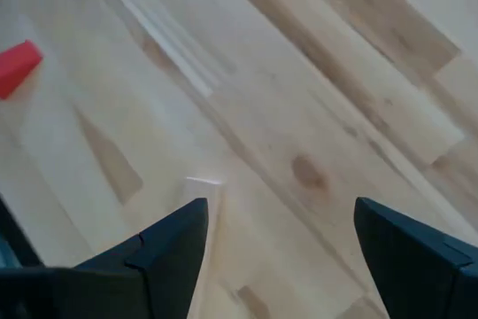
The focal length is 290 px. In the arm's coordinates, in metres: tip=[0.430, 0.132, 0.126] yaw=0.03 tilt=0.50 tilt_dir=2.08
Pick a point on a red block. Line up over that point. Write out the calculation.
Red block: pixel (2, 71)
Spot straight below the gripper: (309, 195)
Error right in the image ≈ -0.301 m
Error up in the image ≈ 0.123 m
Image right, in the arm's axes = (cos(yaw), sin(yaw)) = (cos(0.03), sin(0.03)) = (1.000, 0.030)
Image up, in the arm's axes = (-sin(yaw), cos(yaw)) = (-0.030, 1.000)
Move = error right × image right + error up × image up = -0.301 × (1.000, 0.030) + 0.123 × (-0.030, 1.000) = (-0.305, 0.114) m
Target = tip + move = (0.430, 0.132) + (-0.305, 0.114) = (0.125, 0.246) m
Distance to move = √((-0.305)² + 0.114²) = 0.326 m
Lined up already (within 0.02 m)? 0.326 ≥ 0.02, so no
